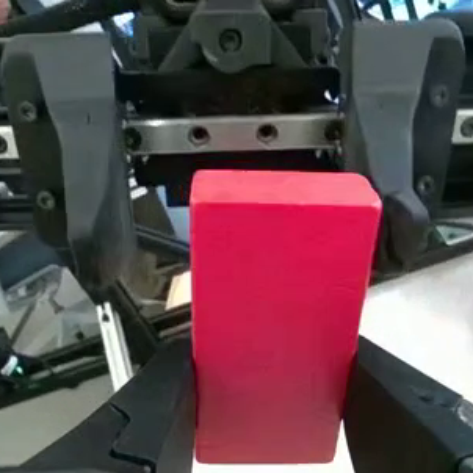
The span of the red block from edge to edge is 3cm.
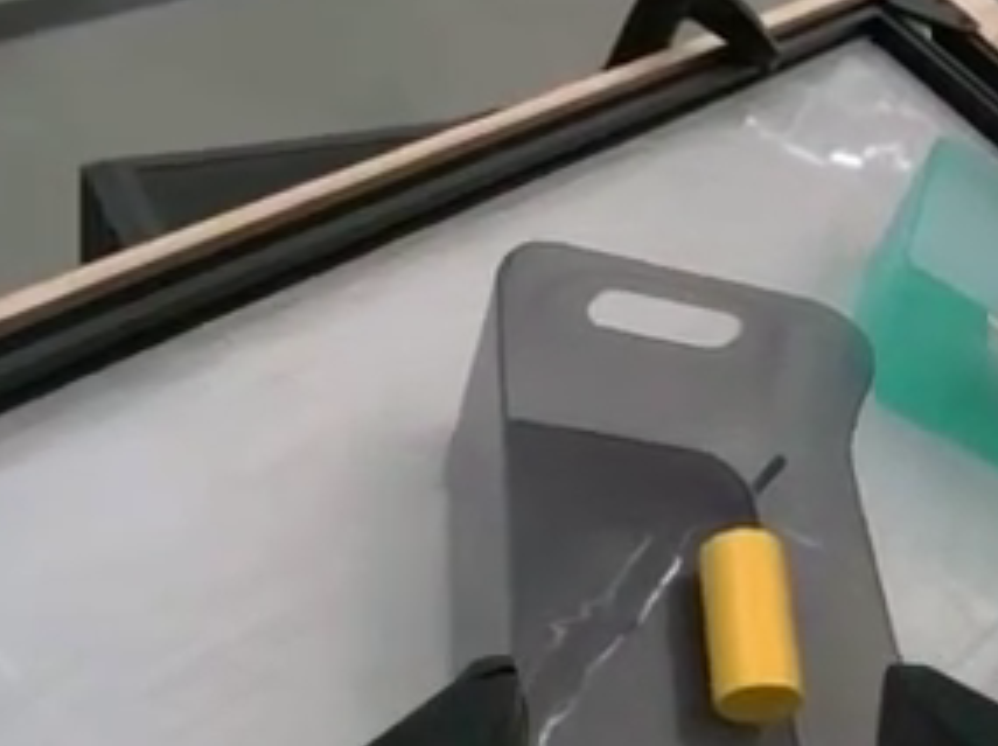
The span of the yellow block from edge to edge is 3cm.
